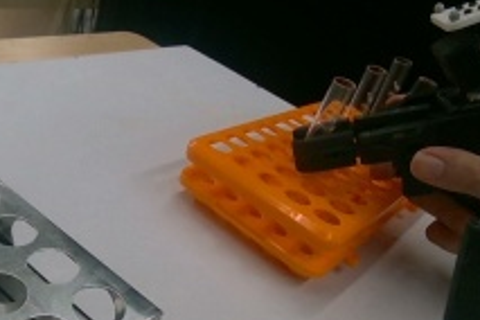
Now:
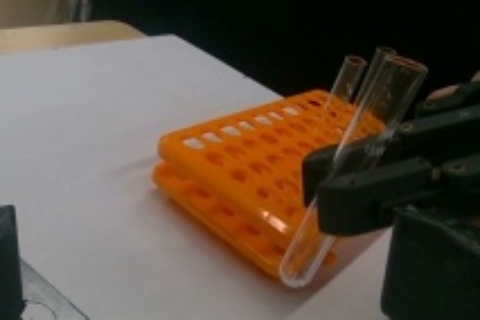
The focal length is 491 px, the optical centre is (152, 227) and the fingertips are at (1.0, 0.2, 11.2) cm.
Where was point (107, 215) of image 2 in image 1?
[137, 215]
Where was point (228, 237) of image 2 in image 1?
[257, 238]
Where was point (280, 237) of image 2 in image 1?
[310, 237]
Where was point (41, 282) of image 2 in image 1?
[103, 269]
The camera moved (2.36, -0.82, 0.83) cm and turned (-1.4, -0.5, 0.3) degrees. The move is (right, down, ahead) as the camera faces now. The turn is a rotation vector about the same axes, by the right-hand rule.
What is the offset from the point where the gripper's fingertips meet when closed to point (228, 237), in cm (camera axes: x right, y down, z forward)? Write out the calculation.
In image 1: (257, 238)
Lens distortion: small
With the camera's turn undone = (257, 238) rotated by (1.4, 0.5, -0.3) degrees = (261, 225)
Parallax in x = 261 - 228 = 33 px
Pixels from centre = 261 - 152 = 109 px
Depth = (focal length * move right - pixels from centre * move ahead) / parallax = (491 * 2.36 - 109 * 0.83) / 33 = (1158.76 - 90.47) / 33 = 1068.29 / 33 = 32.4 cm
Right of the camera = (x - centre x) * depth / focal length = (228 - 152) * 32.4 / 491 = 5.0 cm
Down from the camera = (y - centre y) * depth / focal length = (237 - 227) * 32.4 / 491 = 0.7 cm
Offset = (right, down, depth) - fingertips = (5.0, 0.7, 32.4) - (1.0, 0.2, 11.2) = (4.0, 0.5, 21.2) cm
Between the fingers? no
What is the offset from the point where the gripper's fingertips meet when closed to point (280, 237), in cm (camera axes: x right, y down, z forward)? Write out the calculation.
In image 1: (310, 237)
Lens distortion: small
With the camera's turn undone = (310, 237) rotated by (1.4, 0.5, -0.3) degrees = (315, 224)
Parallax in x = 315 - 280 = 35 px
Pixels from centre = 315 - 152 = 163 px
Depth = (focal length * move right - pixels from centre * move ahead) / parallax = (491 * 2.36 - 163 * 0.83) / 35 = (1158.76 - 135.29) / 35 = 1023.47 / 35 = 29.2 cm
Right of the camera = (x - centre x) * depth / focal length = (280 - 152) * 29.2 / 491 = 7.6 cm
Down from the camera = (y - centre y) * depth / focal length = (237 - 227) * 29.2 / 491 = 0.6 cm
Offset = (right, down, depth) - fingertips = (7.6, 0.6, 29.2) - (1.0, 0.2, 11.2) = (6.6, 0.4, 18.0) cm
Between the fingers? no
